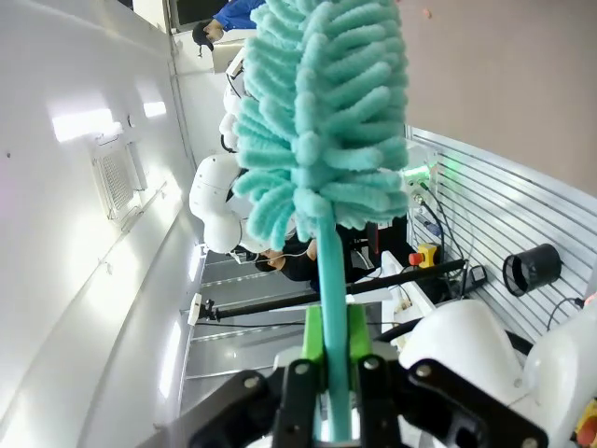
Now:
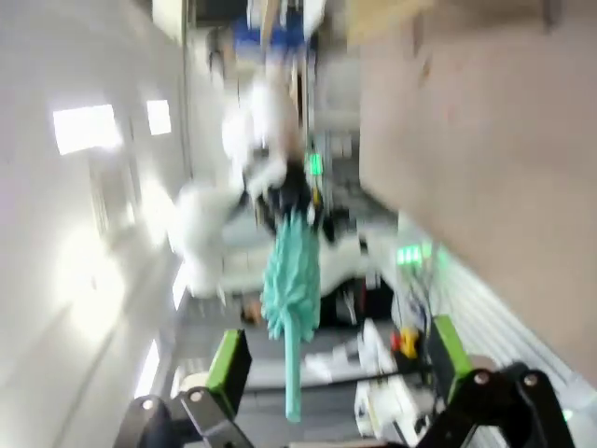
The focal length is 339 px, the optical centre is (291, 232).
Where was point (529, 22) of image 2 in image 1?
out of view
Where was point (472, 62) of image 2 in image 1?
out of view
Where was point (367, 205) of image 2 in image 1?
hidden
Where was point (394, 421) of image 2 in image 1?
hidden
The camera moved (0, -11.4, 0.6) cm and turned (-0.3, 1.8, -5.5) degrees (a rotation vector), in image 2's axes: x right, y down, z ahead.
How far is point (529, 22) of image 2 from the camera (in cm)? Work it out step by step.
Same point in image 1: out of view, so can't triangulate
Depth ≈ 30.1 cm
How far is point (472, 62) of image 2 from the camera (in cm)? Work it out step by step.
Same point in image 1: out of view, so can't triangulate
Depth ≈ 45.2 cm
